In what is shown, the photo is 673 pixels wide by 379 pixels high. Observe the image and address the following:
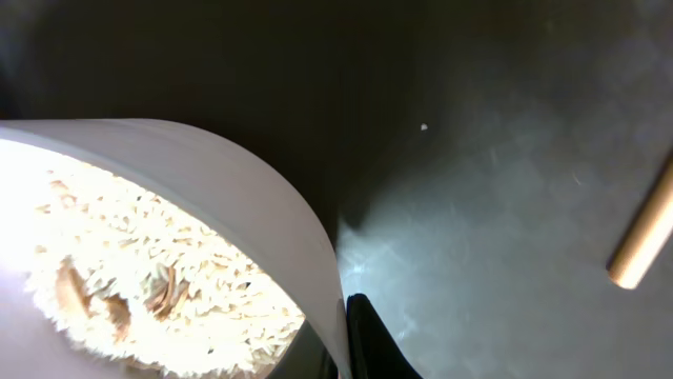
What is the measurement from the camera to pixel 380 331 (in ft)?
0.233

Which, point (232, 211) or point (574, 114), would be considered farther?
point (574, 114)

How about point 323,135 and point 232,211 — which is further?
point 323,135

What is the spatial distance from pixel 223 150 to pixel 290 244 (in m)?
0.031

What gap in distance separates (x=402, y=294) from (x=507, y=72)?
78 millimetres

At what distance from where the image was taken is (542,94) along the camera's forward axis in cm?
8.9

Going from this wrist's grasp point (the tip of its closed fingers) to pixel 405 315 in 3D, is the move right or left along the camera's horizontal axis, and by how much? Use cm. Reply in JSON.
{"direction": "right", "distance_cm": 2.5}

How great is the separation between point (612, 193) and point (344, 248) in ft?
0.273

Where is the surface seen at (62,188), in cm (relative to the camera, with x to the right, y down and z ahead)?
(-8.4, 0.0, 10.3)

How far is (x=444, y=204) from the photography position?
10.5 centimetres

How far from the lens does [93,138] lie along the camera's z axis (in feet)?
0.214

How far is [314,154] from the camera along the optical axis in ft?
0.325

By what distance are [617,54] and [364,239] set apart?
8.4 centimetres

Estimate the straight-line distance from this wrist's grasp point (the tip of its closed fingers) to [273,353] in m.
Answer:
0.037

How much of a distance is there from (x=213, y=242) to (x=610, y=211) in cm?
12.3

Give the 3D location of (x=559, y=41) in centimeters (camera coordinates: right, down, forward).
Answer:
(5.5, -3.7, 8.4)

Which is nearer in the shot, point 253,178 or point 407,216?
point 253,178

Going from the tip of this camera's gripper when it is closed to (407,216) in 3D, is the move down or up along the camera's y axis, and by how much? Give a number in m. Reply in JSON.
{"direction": "up", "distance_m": 0.026}

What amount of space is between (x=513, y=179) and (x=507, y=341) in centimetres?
7.0

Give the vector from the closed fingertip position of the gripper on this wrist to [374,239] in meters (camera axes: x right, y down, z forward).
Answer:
(0.013, -0.018, 0.016)

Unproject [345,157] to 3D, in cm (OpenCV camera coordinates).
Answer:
(0.2, -0.9, 9.9)

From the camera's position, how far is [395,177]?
0.101m

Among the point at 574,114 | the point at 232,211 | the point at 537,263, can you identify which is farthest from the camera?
the point at 537,263

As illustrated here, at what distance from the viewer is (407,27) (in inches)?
3.29

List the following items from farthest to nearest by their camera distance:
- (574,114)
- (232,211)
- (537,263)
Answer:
1. (537,263)
2. (574,114)
3. (232,211)

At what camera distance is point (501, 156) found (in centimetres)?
9.7

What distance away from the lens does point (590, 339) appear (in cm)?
12.8
